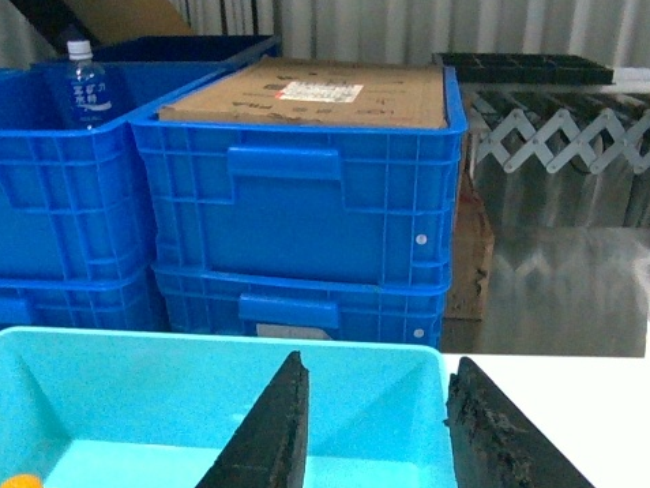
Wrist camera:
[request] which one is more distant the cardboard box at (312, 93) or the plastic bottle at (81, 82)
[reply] the plastic bottle
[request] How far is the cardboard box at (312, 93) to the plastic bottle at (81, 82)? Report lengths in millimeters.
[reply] ~361 millimeters
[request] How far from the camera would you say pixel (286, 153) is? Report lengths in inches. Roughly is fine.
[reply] ~19 inches
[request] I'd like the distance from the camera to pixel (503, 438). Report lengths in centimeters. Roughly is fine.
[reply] ~8 centimeters
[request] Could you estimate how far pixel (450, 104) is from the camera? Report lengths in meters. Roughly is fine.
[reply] ~0.58 meters
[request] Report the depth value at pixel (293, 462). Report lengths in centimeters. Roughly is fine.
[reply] ~9 centimeters
